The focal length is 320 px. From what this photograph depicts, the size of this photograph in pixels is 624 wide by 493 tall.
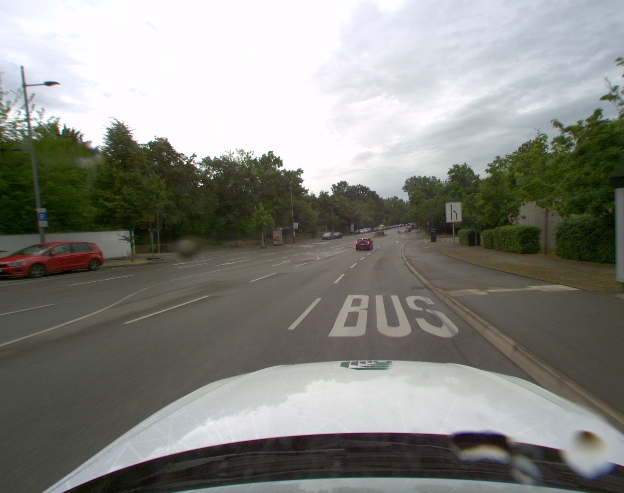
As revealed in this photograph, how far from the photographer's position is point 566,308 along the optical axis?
5163 millimetres

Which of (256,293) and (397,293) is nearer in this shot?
(397,293)

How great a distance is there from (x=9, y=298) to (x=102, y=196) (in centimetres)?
1159

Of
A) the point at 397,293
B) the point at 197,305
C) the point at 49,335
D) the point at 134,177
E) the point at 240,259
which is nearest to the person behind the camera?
the point at 49,335

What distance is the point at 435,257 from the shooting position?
851 inches

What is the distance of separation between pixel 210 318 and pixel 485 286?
22.6 ft

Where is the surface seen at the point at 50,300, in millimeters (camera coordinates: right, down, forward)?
(-7243, 1501, 10276)

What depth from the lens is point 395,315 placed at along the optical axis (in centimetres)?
640

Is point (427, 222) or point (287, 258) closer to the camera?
point (287, 258)

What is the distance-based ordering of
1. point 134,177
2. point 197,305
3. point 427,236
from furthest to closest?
point 427,236 → point 134,177 → point 197,305

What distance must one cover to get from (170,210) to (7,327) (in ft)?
117

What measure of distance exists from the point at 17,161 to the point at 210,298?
1997 cm

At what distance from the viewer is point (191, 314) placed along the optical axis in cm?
725

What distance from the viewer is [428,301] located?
7703mm

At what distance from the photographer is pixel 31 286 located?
13.9 meters

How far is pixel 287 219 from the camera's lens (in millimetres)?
58924

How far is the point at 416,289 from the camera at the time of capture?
973cm

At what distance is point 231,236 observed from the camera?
4960cm

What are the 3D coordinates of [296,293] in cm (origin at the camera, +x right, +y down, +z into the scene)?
(-39, 138, 964)

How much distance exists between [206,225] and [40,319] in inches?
1677

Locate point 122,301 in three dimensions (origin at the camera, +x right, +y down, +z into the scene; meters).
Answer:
(-4.90, 1.44, 9.34)

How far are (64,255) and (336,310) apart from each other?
15.8m

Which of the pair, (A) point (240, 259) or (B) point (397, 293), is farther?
(A) point (240, 259)
